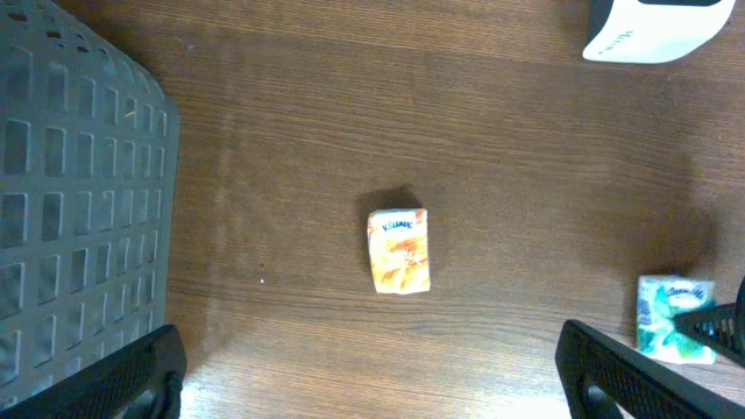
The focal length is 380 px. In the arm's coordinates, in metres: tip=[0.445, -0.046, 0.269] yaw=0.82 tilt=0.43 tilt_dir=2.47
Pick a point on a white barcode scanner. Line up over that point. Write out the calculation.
White barcode scanner: at (645, 30)
Going straight down, the gripper lands at: (382, 240)
Offset right in the picture ≈ 0.212 m
Offset up in the picture ≈ 0.177 m
Picture right, in the arm's axes = (cos(yaw), sin(yaw)) = (cos(0.82), sin(0.82)) = (0.682, 0.731)
Picture up, in the arm's axes = (-sin(yaw), cos(yaw)) = (-0.731, 0.682)
Move = offset right × picture right + offset up × picture up = 0.212 × (0.682, 0.731) + 0.177 × (-0.731, 0.682) = (0.015, 0.276) m
New position = tip + move = (0.445, -0.046) + (0.015, 0.276) = (0.460, 0.230) m
Distance to move = √(0.015² + 0.276²) = 0.276 m
Lined up already (within 0.02 m)? 0.276 ≥ 0.02, so no
